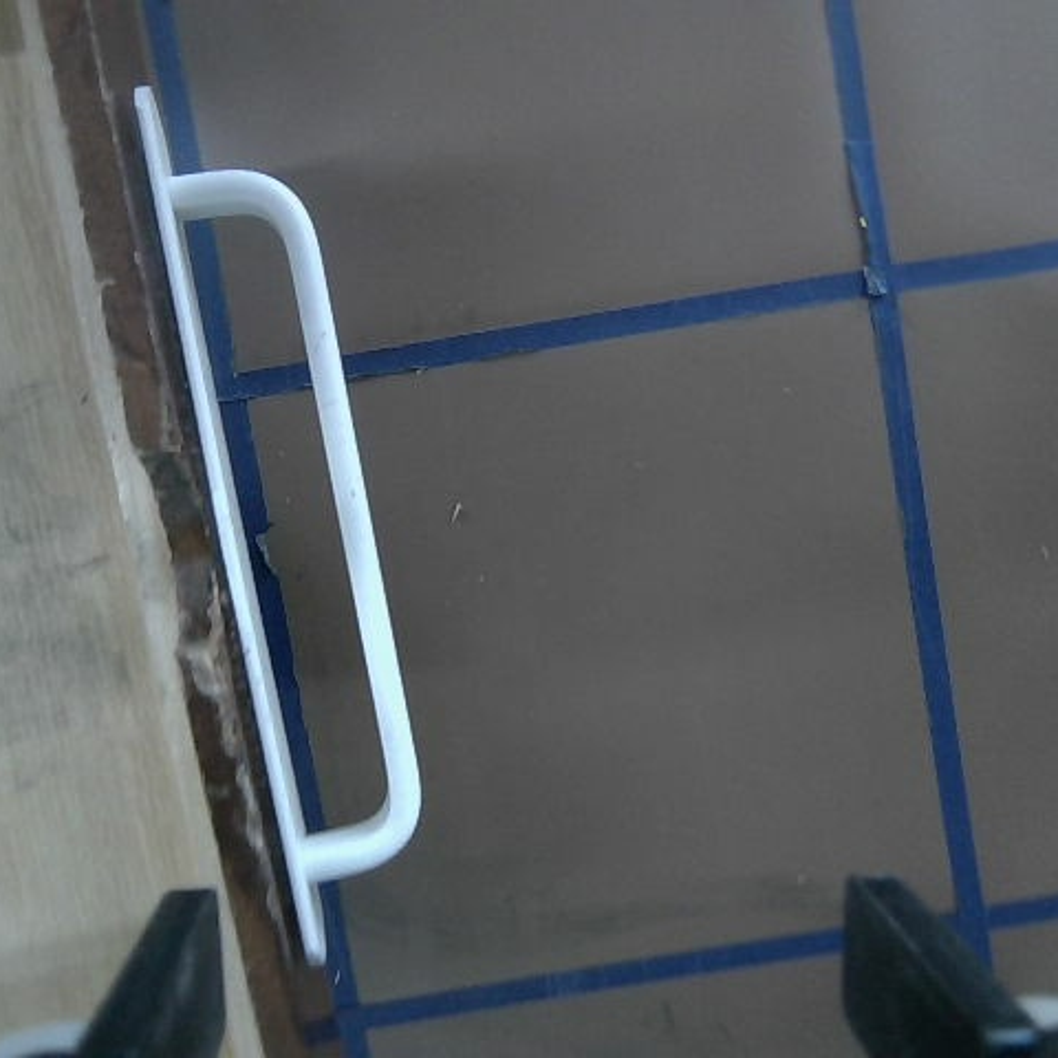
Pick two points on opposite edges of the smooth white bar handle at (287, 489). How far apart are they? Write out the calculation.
Actual span ~ 16.9 cm
Opposite edges: (226, 169), (360, 871)
Span in the image = sqrt((360 - 226)**2 + (871 - 169)**2) = 715 px
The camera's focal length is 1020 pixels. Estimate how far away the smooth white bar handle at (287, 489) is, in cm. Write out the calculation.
Depth = focal length * actual span / span in the image = 1020 * 16.9 / 715 = 24.1 cm
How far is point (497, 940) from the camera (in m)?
0.385
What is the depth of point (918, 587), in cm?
37.6
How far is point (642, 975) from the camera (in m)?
0.386
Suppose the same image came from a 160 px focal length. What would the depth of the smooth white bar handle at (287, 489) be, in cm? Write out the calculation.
Depth = focal length * actual span / span in the image = 160 * 16.9 / 715 = 3.8 cm
